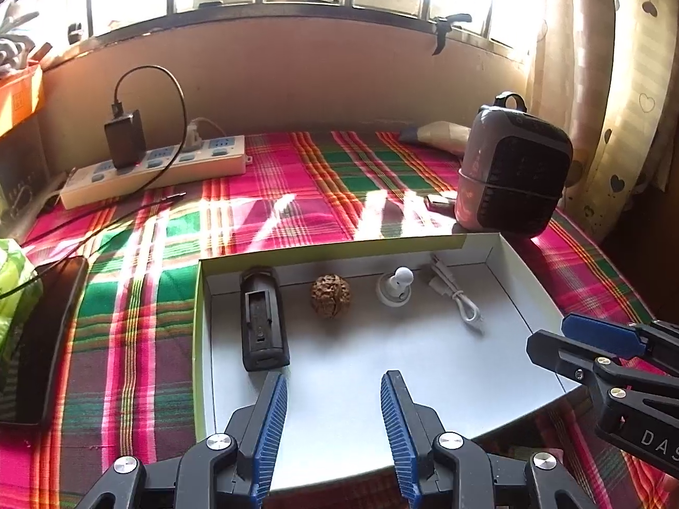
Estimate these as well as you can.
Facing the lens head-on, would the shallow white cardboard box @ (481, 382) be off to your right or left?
left
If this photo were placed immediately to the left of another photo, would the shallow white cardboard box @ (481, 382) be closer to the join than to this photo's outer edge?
yes
